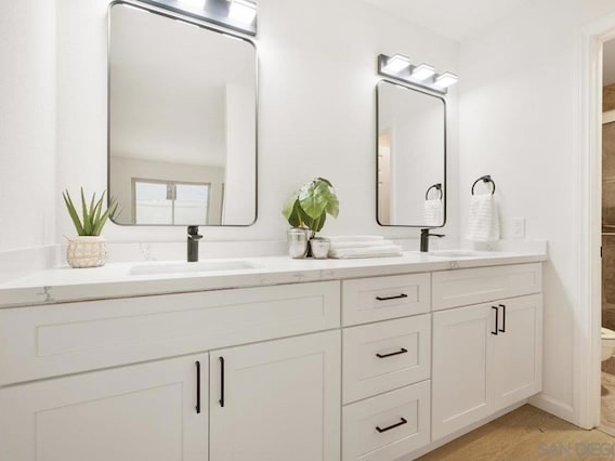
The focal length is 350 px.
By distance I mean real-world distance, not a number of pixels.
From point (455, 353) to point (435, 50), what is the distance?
6.53ft

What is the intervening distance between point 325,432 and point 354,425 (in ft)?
0.41

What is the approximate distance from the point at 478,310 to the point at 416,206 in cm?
84

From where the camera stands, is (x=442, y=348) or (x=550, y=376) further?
(x=550, y=376)

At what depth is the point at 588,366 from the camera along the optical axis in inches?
68.2

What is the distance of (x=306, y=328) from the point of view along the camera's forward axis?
1175 mm

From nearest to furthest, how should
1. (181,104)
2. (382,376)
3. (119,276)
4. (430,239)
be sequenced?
(119,276) < (382,376) < (181,104) < (430,239)

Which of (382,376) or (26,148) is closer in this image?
(26,148)

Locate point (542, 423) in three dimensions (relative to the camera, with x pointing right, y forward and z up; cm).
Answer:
(125, 178, -102)

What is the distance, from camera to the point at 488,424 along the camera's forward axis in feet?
5.80

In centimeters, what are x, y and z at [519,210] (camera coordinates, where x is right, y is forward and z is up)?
(128, 204, 12)

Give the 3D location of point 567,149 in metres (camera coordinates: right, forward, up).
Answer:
(1.40, 1.80, 0.43)

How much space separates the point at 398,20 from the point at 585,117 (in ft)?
4.04

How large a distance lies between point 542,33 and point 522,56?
0.48 feet

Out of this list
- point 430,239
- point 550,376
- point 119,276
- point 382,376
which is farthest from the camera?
point 430,239

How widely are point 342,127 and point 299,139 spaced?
300mm

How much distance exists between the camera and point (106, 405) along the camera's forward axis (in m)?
0.91

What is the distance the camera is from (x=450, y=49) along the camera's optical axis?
7.95ft

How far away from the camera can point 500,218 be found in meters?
2.15

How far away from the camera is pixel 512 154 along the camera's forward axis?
6.82ft

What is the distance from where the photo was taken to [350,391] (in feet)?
4.13

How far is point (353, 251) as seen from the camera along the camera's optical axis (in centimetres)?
162

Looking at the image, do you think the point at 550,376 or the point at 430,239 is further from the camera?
the point at 430,239
